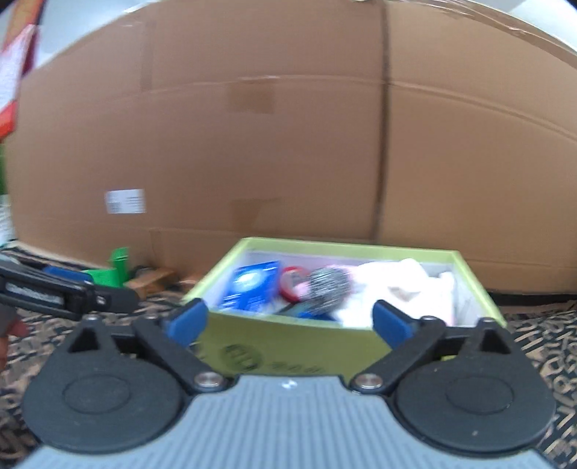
The z-distance from the camera to the spot at pixel [298, 238] is 0.352m.
In the real scene, the spot at pixel [461, 267] and the spot at pixel [498, 90] are separated by 0.231m, point to point.
The distance between the lens and the spot at pixel [179, 171] is 0.347m.
